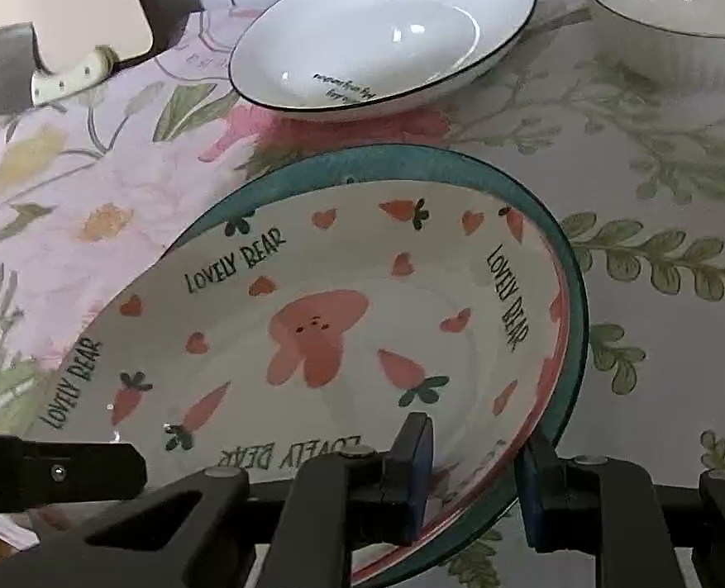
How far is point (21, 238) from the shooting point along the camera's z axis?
415 millimetres

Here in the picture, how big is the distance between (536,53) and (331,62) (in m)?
0.140

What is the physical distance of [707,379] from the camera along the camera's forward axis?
0.659ft

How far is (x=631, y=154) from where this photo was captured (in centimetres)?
27.6

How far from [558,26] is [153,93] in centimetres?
31.8

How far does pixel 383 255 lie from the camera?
0.230m

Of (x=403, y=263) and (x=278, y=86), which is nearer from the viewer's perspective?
(x=403, y=263)

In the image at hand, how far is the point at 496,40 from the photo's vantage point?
35.1 centimetres

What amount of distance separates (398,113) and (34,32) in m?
0.427

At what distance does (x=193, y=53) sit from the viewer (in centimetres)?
48.6

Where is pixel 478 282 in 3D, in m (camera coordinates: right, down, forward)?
(0.037, -0.004, 0.196)

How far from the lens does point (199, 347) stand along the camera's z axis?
23.5 centimetres

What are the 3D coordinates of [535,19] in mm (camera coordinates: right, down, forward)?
(109, -184, 369)

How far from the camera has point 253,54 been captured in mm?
395

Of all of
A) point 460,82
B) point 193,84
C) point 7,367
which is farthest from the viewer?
point 193,84

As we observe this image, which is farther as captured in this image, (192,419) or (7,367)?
(7,367)

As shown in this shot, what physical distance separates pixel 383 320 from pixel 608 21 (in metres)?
0.189

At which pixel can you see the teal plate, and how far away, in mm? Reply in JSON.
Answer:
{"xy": [394, 163], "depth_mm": 234}

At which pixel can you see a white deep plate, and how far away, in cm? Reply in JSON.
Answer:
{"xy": [383, 34], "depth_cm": 40.8}
